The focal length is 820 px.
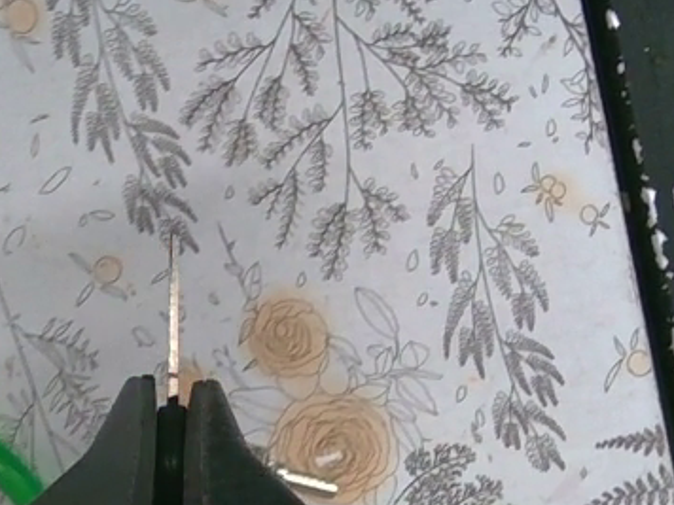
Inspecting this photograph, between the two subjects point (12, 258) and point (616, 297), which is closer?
point (12, 258)

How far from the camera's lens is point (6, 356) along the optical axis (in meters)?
0.267

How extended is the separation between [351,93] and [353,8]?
27 mm

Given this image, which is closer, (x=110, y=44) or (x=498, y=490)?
(x=110, y=44)

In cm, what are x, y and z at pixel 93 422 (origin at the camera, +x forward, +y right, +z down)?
(27.2, -8.4, 5.9)

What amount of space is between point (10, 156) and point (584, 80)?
0.188 metres

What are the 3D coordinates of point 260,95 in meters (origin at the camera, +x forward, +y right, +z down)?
(0.269, -0.026, -0.051)

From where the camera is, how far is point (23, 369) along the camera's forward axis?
0.268 m

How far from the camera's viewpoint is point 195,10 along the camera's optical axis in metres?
0.265

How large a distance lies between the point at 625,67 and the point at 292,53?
10.5cm

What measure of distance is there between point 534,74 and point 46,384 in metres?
0.192

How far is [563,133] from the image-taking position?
28.0cm

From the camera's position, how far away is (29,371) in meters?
0.268

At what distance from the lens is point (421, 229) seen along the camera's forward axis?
0.278 m

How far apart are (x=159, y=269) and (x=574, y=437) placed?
150 millimetres

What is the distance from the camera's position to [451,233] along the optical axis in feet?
0.914

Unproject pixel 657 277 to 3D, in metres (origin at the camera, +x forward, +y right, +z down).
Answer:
(0.286, 0.102, 0.009)

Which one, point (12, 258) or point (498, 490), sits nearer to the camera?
point (12, 258)

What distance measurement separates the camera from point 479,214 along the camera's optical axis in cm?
27.9

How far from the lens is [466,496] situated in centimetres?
28.6
